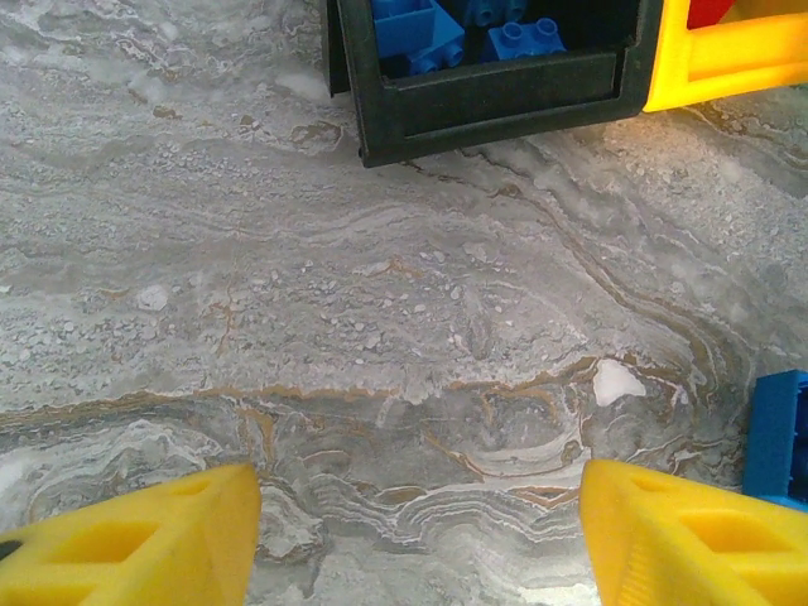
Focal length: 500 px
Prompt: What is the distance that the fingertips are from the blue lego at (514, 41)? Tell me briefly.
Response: The gap is 19.1 centimetres.

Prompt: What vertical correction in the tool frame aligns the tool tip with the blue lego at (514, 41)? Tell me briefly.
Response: Move 8.2 centimetres up.

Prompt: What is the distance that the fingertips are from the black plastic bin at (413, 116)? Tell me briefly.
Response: The gap is 13.2 centimetres.

